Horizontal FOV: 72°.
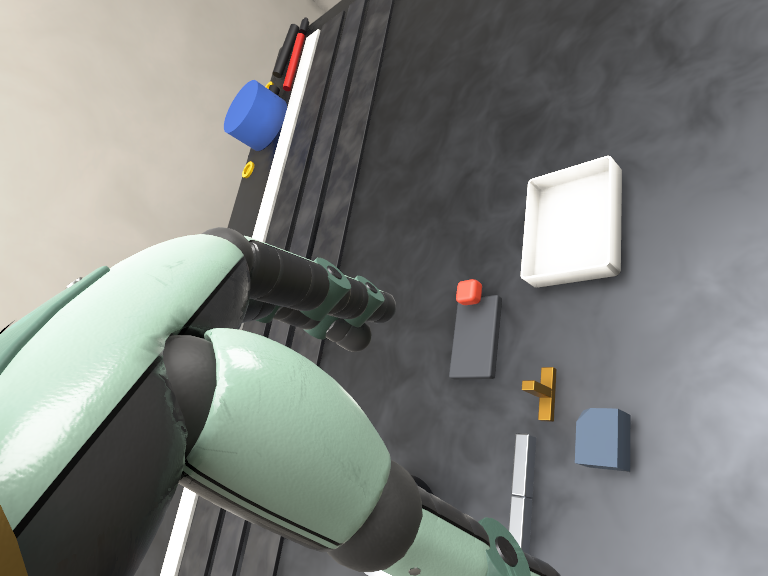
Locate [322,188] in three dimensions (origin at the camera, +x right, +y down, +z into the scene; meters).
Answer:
(-0.119, -0.192, 1.030)

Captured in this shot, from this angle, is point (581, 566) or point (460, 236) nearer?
point (581, 566)

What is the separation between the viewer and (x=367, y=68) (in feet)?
3.506

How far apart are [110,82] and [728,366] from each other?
6.395 ft

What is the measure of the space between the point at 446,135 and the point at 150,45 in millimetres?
1552

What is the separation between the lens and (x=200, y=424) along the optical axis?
74 millimetres

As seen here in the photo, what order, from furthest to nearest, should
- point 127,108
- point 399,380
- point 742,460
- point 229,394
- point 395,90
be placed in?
point 127,108
point 395,90
point 399,380
point 742,460
point 229,394

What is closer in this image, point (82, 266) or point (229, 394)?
point (229, 394)

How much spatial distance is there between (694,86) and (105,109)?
1.769 metres

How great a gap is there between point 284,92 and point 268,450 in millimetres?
1398

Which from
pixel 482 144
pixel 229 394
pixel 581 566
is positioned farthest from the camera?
pixel 482 144

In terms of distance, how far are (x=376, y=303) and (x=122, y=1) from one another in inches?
84.79

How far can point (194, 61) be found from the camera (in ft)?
6.613

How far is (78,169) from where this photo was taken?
5.500ft

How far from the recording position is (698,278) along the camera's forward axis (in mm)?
490

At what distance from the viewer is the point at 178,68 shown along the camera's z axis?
1.965m

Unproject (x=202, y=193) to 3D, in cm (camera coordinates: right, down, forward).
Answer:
(-67.0, -34.9, 196.7)

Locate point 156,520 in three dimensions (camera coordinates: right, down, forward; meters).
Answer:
(-0.027, 0.028, 0.064)

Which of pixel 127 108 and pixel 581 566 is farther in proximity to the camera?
pixel 127 108

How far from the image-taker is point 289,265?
13.3cm

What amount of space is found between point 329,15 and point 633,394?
1.193 metres

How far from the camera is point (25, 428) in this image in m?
0.055

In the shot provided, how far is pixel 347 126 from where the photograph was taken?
104.1 cm
